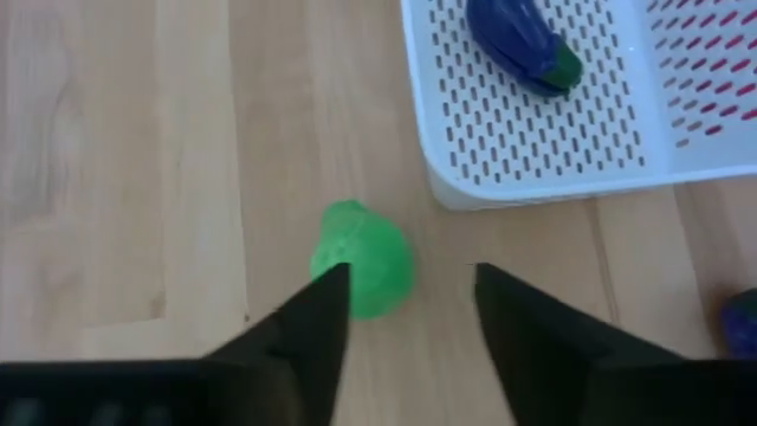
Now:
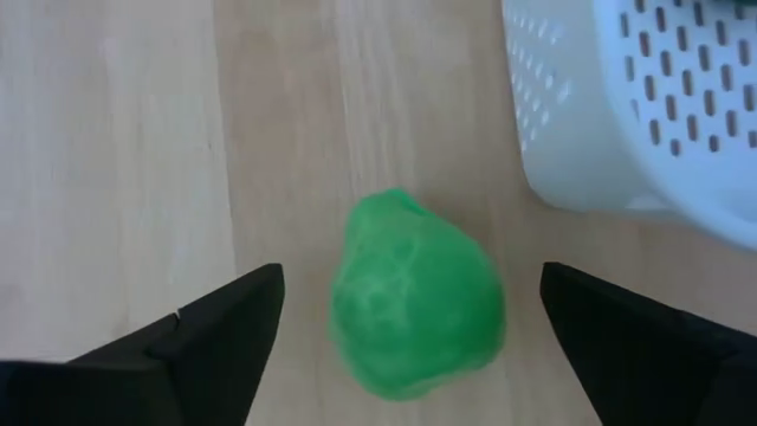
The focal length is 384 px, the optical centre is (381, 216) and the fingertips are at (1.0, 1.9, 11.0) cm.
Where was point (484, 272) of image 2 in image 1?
[402, 245]
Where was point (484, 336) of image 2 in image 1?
[403, 278]
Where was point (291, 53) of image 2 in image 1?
[284, 116]
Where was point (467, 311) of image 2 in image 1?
[390, 264]
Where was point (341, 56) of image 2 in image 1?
[315, 118]
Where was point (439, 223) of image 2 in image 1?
[376, 217]
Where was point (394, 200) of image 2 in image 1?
[349, 205]
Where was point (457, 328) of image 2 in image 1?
[386, 273]
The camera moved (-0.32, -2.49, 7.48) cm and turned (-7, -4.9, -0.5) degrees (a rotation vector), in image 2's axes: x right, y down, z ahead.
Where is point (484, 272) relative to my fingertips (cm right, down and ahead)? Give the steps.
Match in image 1: (402, 245)
Lens distortion: small
Corrected for the turn = (402, 245) rotated by (7, 4.9, 0.5) degrees = (435, 198)
Shift in y = 198 - 272 = -74 px
Pixels from centre = 198 - 216 = -18 px
Depth = (focal length × move down - pixels from centre × move ahead) / shift = (384 × (-2.49) - (-18) × 7.48) / (-74) = (-956.16 - (-134.64)) / (-74) = -821.52 / (-74) = 11.1 cm
Right of the camera = (x - centre x) × depth / focal length = (484 - 381) × 11.1 / 384 = 3.0 cm
Down from the camera = (y - centre y) × depth / focal length = (272 - 216) × 11.1 / 384 = 1.6 cm
Offset = (right, down, depth) - fingertips = (3.0, 1.6, 11.1) - (1.0, 1.9, 11.0) = (2.0, -0.3, 0.1) cm
Between the fingers? yes
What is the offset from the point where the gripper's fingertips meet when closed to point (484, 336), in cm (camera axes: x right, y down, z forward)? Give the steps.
Match in image 1: (403, 278)
Lens distortion: small
Corrected for the turn = (403, 278) rotated by (7, 4.9, 0.5) degrees = (435, 231)
Shift in y = 231 - 336 = -105 px
Pixels from centre = 231 - 216 = 15 px
Depth = (focal length × move down - pixels from centre × move ahead) / shift = (384 × (-2.49) - 15 × 7.48) / (-105) = (-956.16 - 112.2) / (-105) = -1068.36 / (-105) = 10.2 cm
Right of the camera = (x - centre x) × depth / focal length = (484 - 381) × 10.2 / 384 = 2.7 cm
Down from the camera = (y - centre y) × depth / focal length = (336 - 216) × 10.2 / 384 = 3.2 cm
Offset = (right, down, depth) - fingertips = (2.7, 3.2, 10.2) - (1.0, 1.9, 11.0) = (1.7, 1.3, -0.8) cm
Between the fingers? yes
